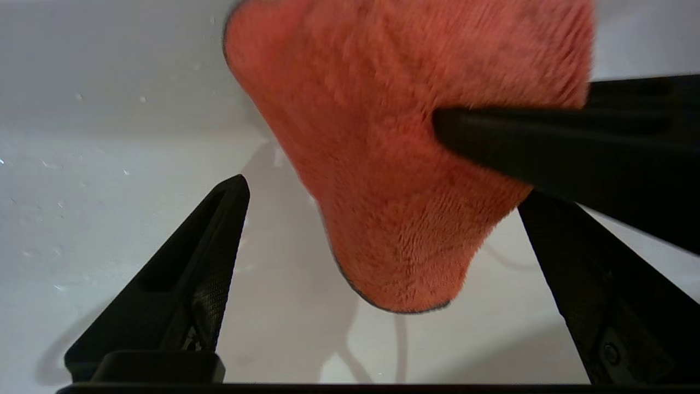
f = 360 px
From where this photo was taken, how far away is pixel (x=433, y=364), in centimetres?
28.6 cm

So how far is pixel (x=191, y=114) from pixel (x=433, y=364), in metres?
0.260 m

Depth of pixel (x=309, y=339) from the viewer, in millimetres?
263 mm

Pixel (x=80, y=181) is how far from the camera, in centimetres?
21.6 cm

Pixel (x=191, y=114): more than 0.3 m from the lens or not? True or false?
False

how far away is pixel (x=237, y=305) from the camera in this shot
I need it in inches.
9.9 in

